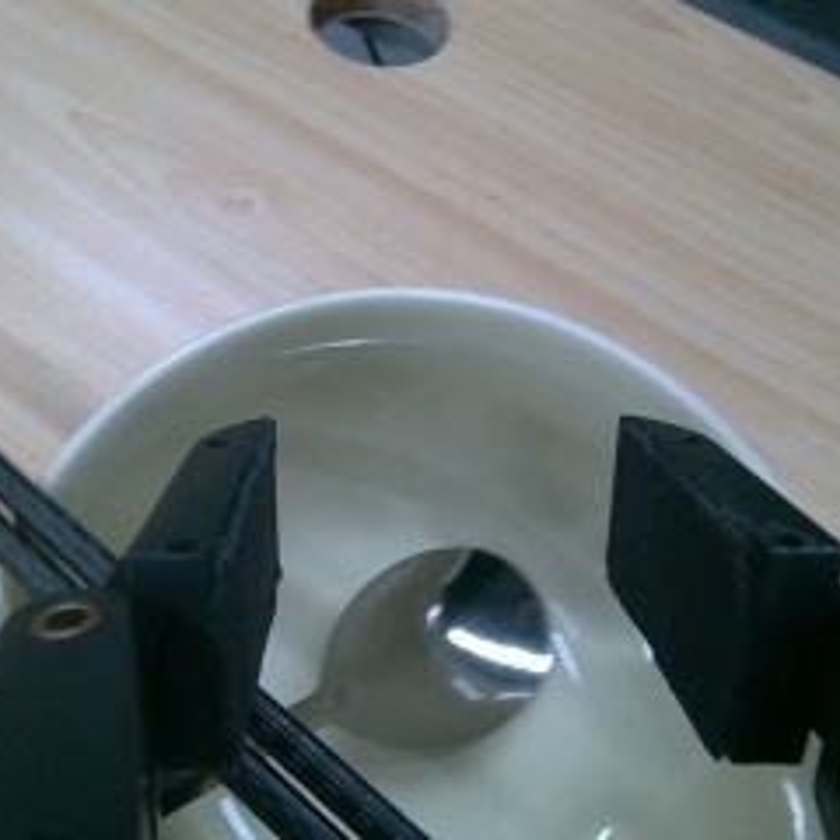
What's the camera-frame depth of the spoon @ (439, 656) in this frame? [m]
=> Around 0.141 meters.
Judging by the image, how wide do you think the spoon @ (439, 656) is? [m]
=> Around 0.037 meters.
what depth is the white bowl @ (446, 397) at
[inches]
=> Around 5.6 inches.
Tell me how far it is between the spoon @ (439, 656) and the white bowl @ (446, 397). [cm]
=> Around 4.8 centimeters.
